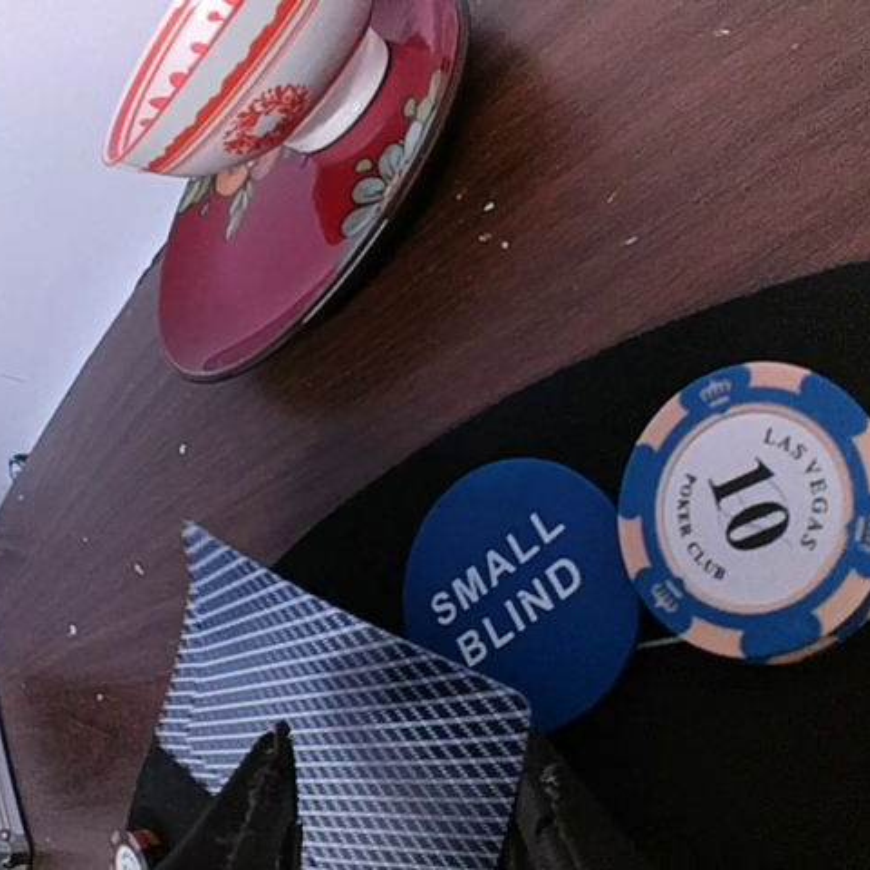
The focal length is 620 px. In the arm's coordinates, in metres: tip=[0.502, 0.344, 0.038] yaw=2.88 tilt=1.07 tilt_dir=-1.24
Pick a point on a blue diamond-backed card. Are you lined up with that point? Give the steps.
Blue diamond-backed card: pixel (408, 742)
Where the gripper would land if it went straight down: (440, 753)
Error right in the image: about -0.007 m
Error up in the image: about 0.001 m
Image right, in the arm's axes = (cos(yaw), sin(yaw)) = (cos(2.88), sin(2.88)) = (-0.966, 0.259)
Image up, in the arm's axes = (-sin(yaw), cos(yaw)) = (-0.259, -0.966)
Move = error right * image right + error up * image up = -0.007 * (-0.966, 0.259) + 0.001 * (-0.259, -0.966) = (0.007, -0.003) m
New position = tip + move = (0.502, 0.344) + (0.007, -0.003) = (0.509, 0.341) m
Length of the move = sqrt(0.007^2 + (-0.003)^2) = 0.008 m
Lined up (within 0.02 m)? 0.008 < 0.02, so yes
